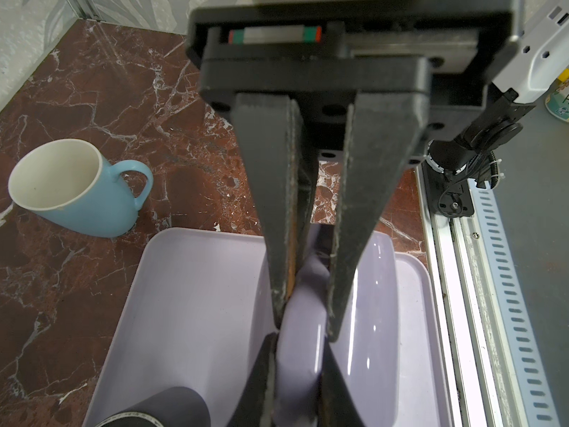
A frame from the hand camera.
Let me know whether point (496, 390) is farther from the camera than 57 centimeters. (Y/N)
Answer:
N
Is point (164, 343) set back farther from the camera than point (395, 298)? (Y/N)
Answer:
Y
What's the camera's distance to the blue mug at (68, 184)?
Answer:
Its depth is about 30.3 centimeters.
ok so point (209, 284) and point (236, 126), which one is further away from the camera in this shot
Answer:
I think point (209, 284).
